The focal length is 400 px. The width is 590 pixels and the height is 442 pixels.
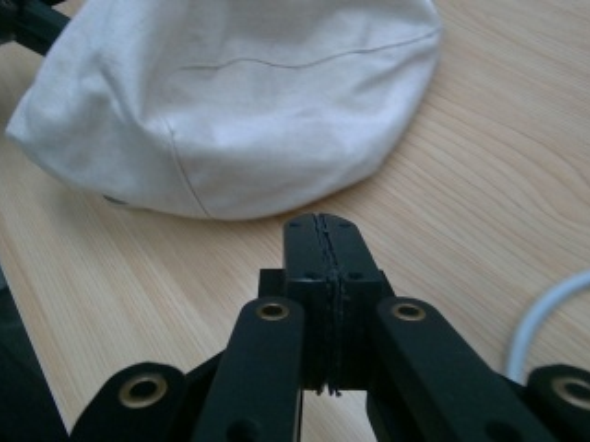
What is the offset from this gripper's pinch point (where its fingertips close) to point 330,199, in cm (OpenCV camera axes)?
(1.3, -1.7, 9.7)

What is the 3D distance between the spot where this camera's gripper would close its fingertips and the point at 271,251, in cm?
8.4

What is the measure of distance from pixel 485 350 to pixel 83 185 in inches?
7.52

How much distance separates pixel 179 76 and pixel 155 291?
0.100 m

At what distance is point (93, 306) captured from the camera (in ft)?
0.602

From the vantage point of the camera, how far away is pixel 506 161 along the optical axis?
215 millimetres

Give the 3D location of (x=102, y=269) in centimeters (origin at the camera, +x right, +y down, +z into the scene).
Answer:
(-9.6, 2.4, 19.5)

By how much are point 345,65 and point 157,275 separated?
148mm

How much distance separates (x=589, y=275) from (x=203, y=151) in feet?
0.554

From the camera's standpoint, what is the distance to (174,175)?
6.98 inches

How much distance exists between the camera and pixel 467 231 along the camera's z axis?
0.626 ft

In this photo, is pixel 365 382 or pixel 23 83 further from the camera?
pixel 23 83

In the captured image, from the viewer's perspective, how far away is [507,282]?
0.570 ft

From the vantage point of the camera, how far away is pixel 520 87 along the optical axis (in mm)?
250

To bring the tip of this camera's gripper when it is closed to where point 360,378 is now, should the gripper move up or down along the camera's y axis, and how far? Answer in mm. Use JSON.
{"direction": "down", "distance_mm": 25}

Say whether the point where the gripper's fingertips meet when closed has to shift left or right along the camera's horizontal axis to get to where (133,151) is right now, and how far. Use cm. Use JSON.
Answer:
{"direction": "left", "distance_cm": 7.7}

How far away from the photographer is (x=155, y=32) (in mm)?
168

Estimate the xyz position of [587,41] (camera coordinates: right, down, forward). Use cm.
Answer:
(19.6, -12.1, 27.3)

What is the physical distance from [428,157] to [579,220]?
76 mm

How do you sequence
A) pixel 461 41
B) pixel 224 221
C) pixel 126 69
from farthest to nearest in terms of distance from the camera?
1. pixel 461 41
2. pixel 224 221
3. pixel 126 69

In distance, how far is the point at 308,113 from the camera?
7.92 inches

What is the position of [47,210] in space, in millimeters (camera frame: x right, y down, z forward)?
(-141, -6, 222)

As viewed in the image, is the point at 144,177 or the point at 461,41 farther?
the point at 461,41

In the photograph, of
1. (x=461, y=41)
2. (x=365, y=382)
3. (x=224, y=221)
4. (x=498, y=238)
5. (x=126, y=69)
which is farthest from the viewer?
(x=461, y=41)

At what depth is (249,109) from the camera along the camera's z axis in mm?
193

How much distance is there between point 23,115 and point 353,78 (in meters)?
0.164

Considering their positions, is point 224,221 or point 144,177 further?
point 224,221
